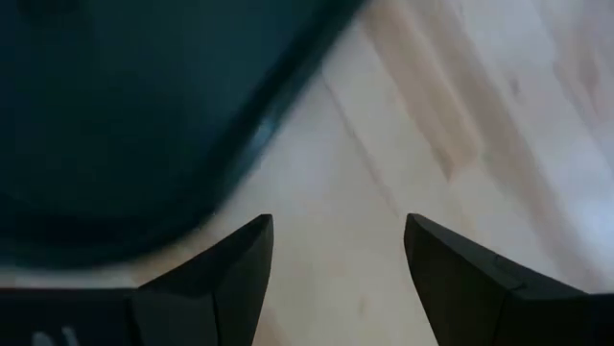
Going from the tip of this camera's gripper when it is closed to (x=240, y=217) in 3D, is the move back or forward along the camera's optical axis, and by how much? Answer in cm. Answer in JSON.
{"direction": "forward", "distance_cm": 4.0}

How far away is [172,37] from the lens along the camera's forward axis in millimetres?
151

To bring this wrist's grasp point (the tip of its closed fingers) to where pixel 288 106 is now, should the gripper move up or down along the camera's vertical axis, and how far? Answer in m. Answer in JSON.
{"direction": "up", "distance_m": 0.055}

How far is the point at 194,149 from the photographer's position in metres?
0.145

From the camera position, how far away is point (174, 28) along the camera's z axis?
15.2 cm

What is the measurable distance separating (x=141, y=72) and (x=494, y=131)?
228 mm

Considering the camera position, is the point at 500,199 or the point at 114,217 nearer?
the point at 114,217

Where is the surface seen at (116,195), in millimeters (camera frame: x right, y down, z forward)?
(-82, 9, 130)

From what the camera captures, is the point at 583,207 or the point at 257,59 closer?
the point at 257,59

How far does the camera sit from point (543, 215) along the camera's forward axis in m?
0.228

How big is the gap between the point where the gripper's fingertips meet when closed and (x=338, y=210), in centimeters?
6.0

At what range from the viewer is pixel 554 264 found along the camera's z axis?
223 millimetres

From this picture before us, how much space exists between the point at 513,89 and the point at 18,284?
316mm

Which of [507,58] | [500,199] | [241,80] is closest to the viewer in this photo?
[241,80]

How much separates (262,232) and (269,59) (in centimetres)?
11.2

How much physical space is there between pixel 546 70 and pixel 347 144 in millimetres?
211

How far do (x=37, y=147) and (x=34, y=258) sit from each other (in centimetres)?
4.3

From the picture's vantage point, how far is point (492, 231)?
0.207 m

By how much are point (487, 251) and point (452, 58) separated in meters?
0.189

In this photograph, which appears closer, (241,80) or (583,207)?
(241,80)

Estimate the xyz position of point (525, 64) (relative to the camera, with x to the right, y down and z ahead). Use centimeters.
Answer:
(17.6, -9.0, 25.3)

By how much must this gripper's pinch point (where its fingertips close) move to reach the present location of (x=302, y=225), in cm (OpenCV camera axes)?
(-1.5, 0.7, 5.1)

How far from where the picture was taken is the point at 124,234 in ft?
0.424

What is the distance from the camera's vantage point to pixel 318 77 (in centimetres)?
17.9

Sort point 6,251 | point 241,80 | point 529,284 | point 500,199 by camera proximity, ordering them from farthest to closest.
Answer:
point 500,199 → point 241,80 → point 6,251 → point 529,284

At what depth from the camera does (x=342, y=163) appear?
0.574 feet

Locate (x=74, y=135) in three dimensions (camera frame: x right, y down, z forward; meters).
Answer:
(-0.099, -0.017, 0.129)
